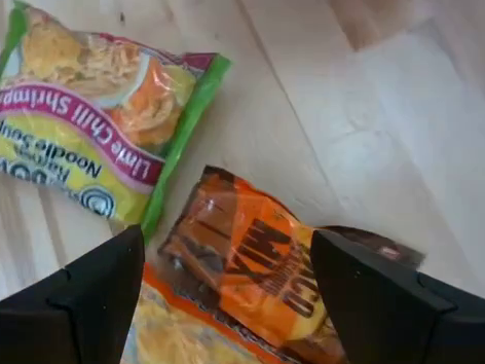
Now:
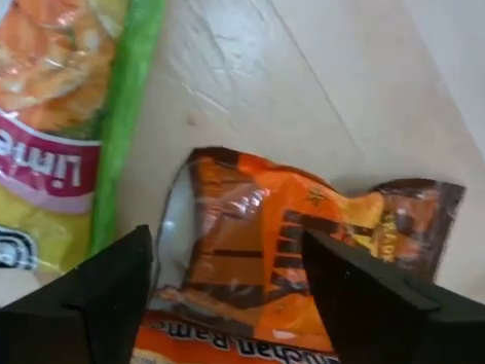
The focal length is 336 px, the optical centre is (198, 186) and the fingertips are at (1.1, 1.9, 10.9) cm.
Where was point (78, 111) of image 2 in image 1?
[155, 138]
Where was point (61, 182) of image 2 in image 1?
[135, 172]
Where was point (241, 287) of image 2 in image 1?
[211, 252]
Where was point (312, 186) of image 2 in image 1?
[277, 208]
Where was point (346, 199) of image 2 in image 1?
[299, 224]
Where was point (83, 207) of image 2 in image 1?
[145, 191]
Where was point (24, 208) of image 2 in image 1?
[116, 181]
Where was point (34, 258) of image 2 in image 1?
[112, 211]
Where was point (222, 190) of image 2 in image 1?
[214, 190]
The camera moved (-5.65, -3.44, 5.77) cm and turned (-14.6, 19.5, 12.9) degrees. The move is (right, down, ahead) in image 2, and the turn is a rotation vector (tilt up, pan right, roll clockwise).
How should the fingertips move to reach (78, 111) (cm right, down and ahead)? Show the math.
Same point in image 1: (155, 138)
Lens distortion: small
Corrected for the turn = (155, 138) rotated by (14.6, -19.5, -12.9) degrees = (-3, 61)
Shift in x = -3 - 78 = -81 px
Pixels from centre = -3 - 198 = -201 px
Depth = (focal length * move right - pixels from centre * move ahead) / shift = (336 * (-5.65) - (-201) * 5.77) / (-81) = (-1898.4 - (-1159.77)) / (-81) = -738.63 / (-81) = 9.1 cm
Right of the camera = (x - centre x) * depth / focal length = (78 - 198) * 9.1 / 336 = -3.2 cm
Down from the camera = (y - centre y) * depth / focal length = (111 - 186) * 9.1 / 336 = -2.0 cm
Offset = (right, down, depth) - fingertips = (-3.2, -2.0, 9.1) - (1.1, 1.9, 10.9) = (-4.3, -3.9, -1.8) cm
Between the fingers? no
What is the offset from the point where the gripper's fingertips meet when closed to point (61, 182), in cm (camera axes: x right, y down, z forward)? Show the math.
Same point in image 1: (135, 172)
Lens distortion: small
Corrected for the turn = (135, 172) rotated by (14.6, -19.5, -12.9) degrees = (-15, 107)
Shift in x = -15 - 61 = -76 px
Pixels from centre = -15 - 198 = -213 px
Depth = (focal length * move right - pixels from centre * move ahead) / shift = (336 * (-5.65) - (-213) * 5.77) / (-76) = (-1898.4 - (-1229.01)) / (-76) = -669.39 / (-76) = 8.8 cm
Right of the camera = (x - centre x) * depth / focal length = (61 - 198) * 8.8 / 336 = -3.6 cm
Down from the camera = (y - centre y) * depth / focal length = (182 - 186) * 8.8 / 336 = -0.1 cm
Offset = (right, down, depth) - fingertips = (-3.6, -0.1, 8.8) - (1.1, 1.9, 10.9) = (-4.7, -2.0, -2.1) cm
Between the fingers? no
